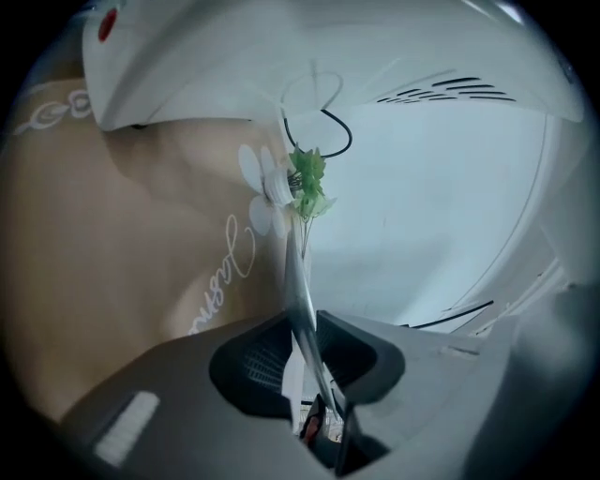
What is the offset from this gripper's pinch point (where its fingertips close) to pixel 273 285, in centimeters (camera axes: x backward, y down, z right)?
(-10.0, 1.5, -5.1)

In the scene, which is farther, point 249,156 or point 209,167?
point 249,156

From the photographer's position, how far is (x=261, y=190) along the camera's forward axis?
206mm

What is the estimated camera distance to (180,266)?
0.08m

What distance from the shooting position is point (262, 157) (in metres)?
0.22

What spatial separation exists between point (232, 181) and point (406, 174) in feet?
1.57

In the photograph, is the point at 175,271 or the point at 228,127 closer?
the point at 175,271

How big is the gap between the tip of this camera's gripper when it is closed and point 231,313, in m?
0.07

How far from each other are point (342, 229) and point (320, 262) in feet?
0.70

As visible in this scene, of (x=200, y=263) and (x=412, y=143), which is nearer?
(x=200, y=263)

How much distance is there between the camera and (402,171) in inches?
13.92

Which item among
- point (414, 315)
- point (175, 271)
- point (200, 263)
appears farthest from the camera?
point (414, 315)

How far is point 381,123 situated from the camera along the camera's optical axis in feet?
0.92

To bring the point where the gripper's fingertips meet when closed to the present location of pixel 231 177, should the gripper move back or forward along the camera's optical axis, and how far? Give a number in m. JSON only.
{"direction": "forward", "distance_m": 0.029}

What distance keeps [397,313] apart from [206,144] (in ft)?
4.92

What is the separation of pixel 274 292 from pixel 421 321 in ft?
6.31

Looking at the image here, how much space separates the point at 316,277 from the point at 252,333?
706mm

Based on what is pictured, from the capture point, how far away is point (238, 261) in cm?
14.1

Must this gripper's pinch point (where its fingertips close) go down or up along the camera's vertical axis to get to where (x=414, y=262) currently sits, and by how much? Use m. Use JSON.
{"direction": "down", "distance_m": 0.052}

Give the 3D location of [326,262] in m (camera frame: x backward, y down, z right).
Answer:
(-0.654, 0.098, 0.119)

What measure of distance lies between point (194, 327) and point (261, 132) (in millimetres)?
298

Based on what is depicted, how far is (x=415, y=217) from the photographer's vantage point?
1.470 feet

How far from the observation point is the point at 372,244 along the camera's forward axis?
1.827 feet

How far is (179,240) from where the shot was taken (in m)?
0.08

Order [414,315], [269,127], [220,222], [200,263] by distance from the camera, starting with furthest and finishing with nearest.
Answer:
[414,315] → [269,127] → [220,222] → [200,263]

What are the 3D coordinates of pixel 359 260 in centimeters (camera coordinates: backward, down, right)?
(-62.5, 8.7, 26.9)

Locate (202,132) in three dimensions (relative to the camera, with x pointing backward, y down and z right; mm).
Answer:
(-95, -100, -91)
